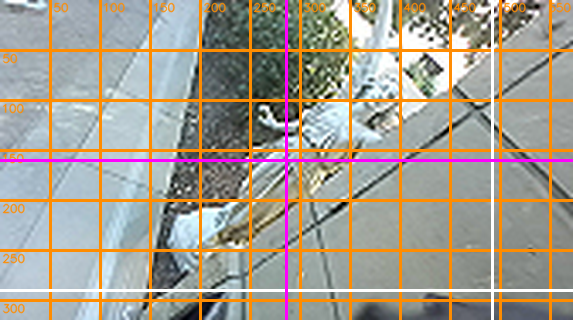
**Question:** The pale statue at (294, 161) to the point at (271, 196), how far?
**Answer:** 173 mm

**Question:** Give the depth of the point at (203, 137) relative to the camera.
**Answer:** 2115 mm

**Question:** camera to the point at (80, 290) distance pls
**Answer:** 1141 mm

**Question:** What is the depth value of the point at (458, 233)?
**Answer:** 427 mm

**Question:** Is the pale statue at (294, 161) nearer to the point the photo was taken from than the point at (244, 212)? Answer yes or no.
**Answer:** Yes

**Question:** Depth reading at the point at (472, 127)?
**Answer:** 482 mm

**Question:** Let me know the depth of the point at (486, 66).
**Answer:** 503 mm

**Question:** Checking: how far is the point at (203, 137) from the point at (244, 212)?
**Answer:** 1029 mm

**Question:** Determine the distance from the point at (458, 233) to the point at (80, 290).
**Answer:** 1292 mm

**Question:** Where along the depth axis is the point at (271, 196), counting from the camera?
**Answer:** 1142 mm

